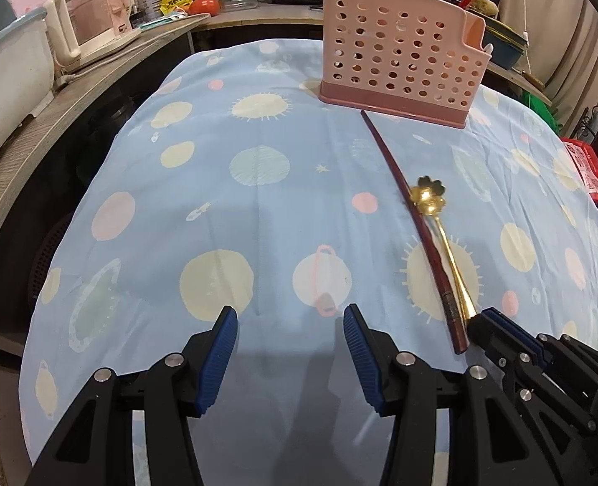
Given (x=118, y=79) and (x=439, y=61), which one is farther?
(x=118, y=79)

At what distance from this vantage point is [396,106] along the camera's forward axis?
0.24m

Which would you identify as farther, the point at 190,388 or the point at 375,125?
the point at 375,125

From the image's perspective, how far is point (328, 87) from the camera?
244 millimetres

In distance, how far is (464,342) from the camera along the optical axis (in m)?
0.12

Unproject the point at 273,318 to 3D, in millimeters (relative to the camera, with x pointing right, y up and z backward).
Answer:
(-14, -42, -138)

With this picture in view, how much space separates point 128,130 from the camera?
0.24 m

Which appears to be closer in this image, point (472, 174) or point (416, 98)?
point (472, 174)

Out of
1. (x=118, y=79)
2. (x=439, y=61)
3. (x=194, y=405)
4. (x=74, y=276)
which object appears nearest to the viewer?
(x=194, y=405)

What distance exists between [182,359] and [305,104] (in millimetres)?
264

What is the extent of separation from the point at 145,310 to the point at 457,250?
21.4 cm

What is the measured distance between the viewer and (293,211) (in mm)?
176

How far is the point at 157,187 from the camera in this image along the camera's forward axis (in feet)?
0.61

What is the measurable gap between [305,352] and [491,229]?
7.00 inches

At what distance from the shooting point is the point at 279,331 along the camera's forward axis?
0.441 ft

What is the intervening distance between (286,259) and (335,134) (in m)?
0.14

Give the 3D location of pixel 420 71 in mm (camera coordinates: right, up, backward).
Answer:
(127, 176, -199)

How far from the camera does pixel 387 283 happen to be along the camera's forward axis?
150mm

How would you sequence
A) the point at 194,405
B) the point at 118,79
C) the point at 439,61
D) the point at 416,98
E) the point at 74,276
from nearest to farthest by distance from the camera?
the point at 194,405 < the point at 74,276 < the point at 439,61 < the point at 416,98 < the point at 118,79

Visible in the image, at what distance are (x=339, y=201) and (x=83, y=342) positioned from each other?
20.8cm

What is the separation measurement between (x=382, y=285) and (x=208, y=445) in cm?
13.6

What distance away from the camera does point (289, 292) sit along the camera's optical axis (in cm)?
14.7

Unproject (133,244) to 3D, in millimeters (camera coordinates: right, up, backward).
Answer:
(-120, -1, -158)
